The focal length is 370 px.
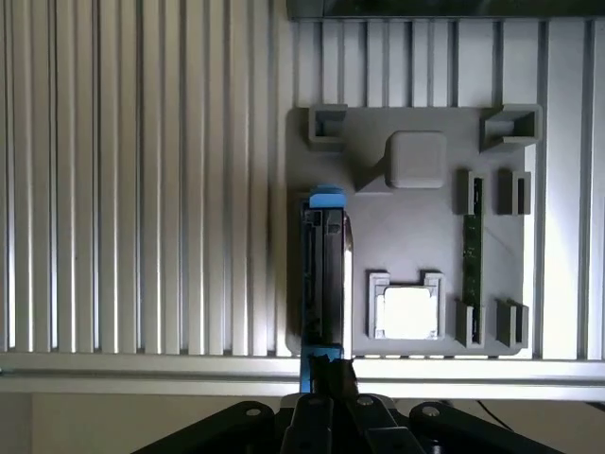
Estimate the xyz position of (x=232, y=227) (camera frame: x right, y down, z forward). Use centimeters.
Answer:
(-6.2, -0.3, 33.3)

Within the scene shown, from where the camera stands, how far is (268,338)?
1.102ft

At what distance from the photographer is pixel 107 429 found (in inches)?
13.58

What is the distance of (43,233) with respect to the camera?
33.8 centimetres

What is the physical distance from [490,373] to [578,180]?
0.187 meters

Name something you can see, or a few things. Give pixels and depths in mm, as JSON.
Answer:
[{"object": "green memory stick", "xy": [472, 252], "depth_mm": 309}]

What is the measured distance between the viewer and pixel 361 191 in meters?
0.313

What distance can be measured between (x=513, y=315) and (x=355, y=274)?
13.1 centimetres

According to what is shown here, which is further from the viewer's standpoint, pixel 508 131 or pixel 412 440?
pixel 508 131

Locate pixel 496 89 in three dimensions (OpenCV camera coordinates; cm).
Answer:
(17.0, -12.4, 32.2)

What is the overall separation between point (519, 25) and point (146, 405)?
0.476 meters

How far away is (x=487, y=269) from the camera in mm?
321

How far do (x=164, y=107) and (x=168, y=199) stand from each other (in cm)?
8.2

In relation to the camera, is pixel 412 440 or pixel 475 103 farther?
pixel 475 103

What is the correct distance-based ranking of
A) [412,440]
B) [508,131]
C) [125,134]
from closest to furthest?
[412,440], [508,131], [125,134]

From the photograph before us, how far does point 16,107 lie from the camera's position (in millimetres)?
336

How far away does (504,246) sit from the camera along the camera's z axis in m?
0.321

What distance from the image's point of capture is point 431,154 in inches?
7.28
